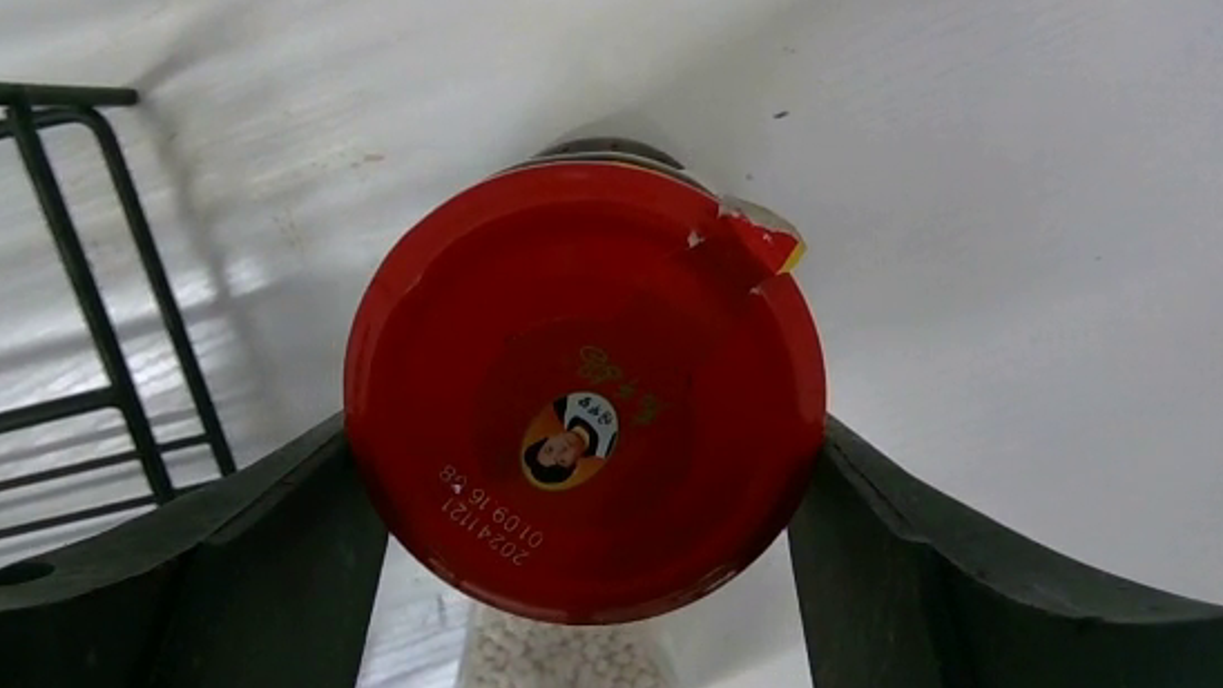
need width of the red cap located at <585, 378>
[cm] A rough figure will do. roughly 7 centimetres
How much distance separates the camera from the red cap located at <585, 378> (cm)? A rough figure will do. roughly 12 centimetres
